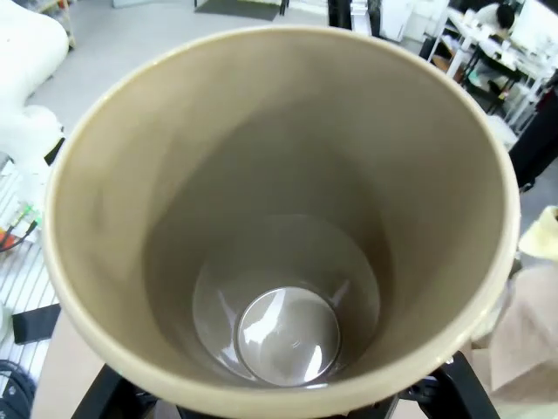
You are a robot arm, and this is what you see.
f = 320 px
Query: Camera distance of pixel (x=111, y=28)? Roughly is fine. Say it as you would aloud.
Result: Eight feet
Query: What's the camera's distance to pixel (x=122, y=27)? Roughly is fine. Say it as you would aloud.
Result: Eight feet
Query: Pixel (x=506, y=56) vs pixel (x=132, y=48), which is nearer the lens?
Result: Pixel (x=506, y=56)
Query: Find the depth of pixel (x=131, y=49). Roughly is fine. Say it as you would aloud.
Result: Eight feet
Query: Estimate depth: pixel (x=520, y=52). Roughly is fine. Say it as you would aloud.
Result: Six feet
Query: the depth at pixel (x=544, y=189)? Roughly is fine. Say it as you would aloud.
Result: Seven feet
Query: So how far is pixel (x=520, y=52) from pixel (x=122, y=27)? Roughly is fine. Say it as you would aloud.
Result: Thirteen feet
